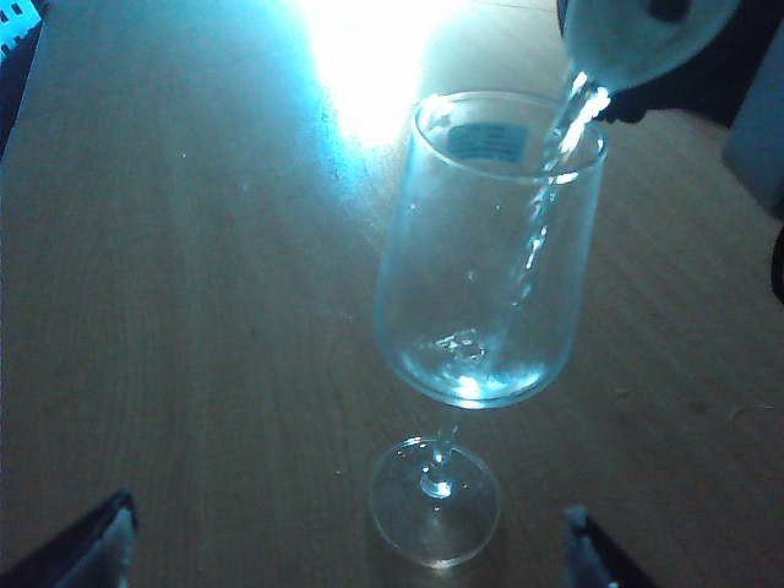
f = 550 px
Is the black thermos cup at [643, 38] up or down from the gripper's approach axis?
Up
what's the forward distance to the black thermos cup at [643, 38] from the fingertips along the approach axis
4.0 in
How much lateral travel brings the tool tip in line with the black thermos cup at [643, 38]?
Right 2.9 in
